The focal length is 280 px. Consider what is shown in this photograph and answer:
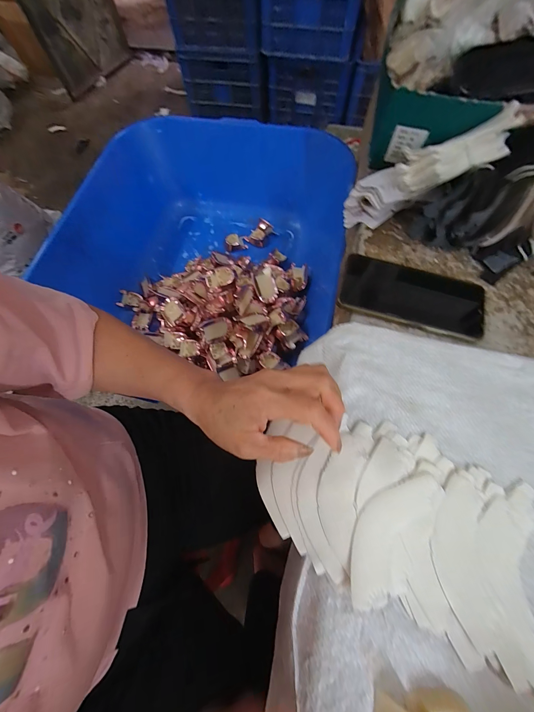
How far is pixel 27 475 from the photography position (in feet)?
0.568

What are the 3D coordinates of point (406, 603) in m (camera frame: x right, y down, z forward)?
(0.110, 0.195, 0.220)

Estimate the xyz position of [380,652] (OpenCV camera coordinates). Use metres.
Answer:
(0.086, 0.225, 0.212)

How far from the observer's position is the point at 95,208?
1.909 ft

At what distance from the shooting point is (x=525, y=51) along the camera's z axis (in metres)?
0.304

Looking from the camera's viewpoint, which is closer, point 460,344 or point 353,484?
point 353,484

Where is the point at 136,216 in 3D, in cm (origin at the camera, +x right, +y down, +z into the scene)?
(-30.0, -32.1, 64.0)

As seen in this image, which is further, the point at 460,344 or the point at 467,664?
the point at 460,344

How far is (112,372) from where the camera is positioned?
0.255m

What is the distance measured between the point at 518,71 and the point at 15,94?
247.4cm

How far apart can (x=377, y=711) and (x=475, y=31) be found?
63.9 cm

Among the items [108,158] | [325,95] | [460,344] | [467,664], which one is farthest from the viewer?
[325,95]

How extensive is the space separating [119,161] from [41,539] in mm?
714

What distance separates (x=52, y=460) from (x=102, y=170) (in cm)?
63.4

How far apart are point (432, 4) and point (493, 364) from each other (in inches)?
17.79

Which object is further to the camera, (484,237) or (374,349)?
(484,237)

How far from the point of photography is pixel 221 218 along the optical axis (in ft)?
2.333

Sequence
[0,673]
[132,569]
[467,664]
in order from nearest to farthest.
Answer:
[0,673], [467,664], [132,569]

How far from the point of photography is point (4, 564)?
0.155 meters

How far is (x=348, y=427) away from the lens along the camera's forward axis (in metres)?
0.273

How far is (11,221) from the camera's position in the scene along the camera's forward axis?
1.026 meters

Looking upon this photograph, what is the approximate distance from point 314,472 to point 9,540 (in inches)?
8.37

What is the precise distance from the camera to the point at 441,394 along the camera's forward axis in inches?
11.26
